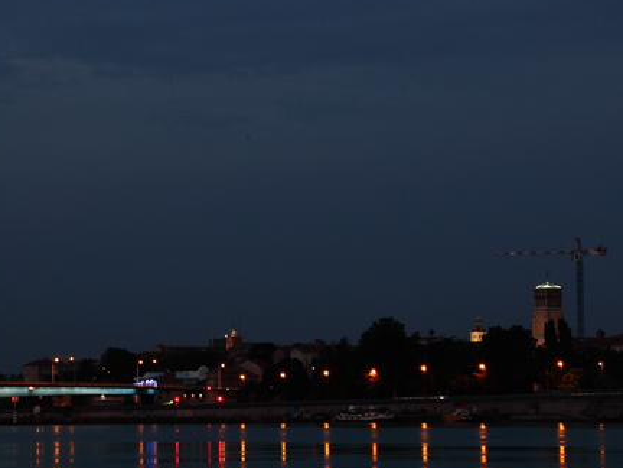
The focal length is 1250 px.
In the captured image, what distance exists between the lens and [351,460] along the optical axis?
78535 mm

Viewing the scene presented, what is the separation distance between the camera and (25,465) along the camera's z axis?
7667 cm

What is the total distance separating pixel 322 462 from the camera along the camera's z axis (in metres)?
75.1

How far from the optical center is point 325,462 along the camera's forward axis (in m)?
75.0
